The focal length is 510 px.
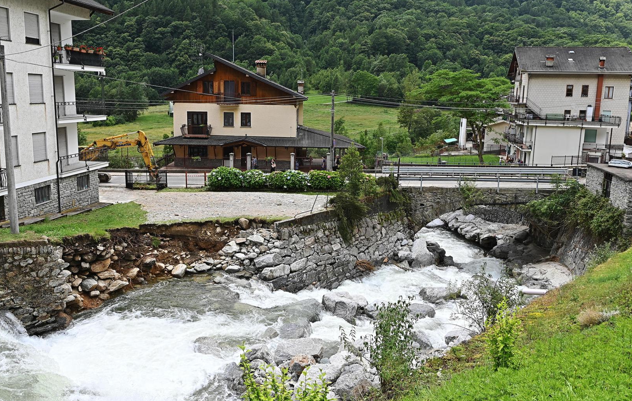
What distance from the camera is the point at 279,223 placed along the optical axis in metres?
23.8

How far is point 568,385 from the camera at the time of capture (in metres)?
7.70

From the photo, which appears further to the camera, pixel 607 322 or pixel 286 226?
pixel 286 226

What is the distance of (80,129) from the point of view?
64.7 metres

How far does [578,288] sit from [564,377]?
370 inches

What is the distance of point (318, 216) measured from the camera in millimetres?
25569

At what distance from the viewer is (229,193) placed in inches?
1180

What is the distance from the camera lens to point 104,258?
20.1 m

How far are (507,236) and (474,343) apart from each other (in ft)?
70.3

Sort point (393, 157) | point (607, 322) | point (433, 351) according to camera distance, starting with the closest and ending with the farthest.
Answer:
point (607, 322), point (433, 351), point (393, 157)

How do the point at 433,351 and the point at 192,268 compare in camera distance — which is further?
the point at 192,268

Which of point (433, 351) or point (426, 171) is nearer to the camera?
point (433, 351)

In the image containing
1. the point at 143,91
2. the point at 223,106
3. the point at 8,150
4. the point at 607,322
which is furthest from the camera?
the point at 143,91

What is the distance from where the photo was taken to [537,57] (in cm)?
5001

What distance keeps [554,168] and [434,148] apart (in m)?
26.8

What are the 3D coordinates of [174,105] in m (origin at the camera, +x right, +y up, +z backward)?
(-12.12, 8.11, -43.47)

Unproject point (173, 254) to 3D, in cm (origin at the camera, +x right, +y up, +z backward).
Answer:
(-621, -237, -2226)

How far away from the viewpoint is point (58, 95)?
2590cm

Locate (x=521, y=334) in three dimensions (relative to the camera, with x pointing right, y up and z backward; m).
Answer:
(5.07, -3.31, -12.50)

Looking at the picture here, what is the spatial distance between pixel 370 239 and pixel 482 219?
12.4 meters

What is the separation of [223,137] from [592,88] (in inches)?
1381

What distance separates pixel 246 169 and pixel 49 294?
25135 millimetres

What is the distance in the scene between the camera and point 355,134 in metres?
68.0
